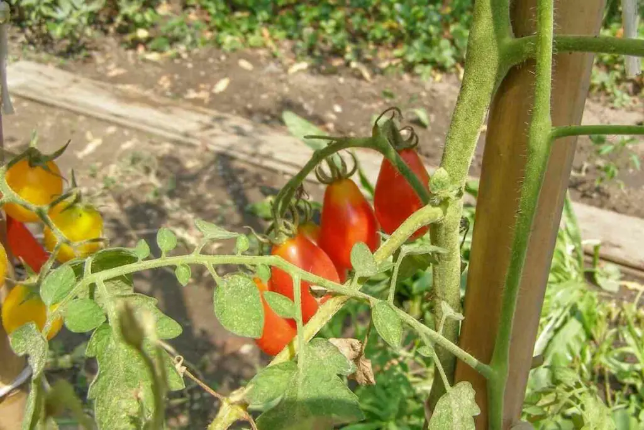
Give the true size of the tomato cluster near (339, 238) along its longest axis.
In the real world, the longest dimension of the tomato cluster near (339, 238) is about 13.7 centimeters.
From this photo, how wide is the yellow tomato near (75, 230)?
The span of the yellow tomato near (75, 230) from edge to edge is 3.2 centimeters.
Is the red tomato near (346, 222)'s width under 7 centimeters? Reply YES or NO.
YES
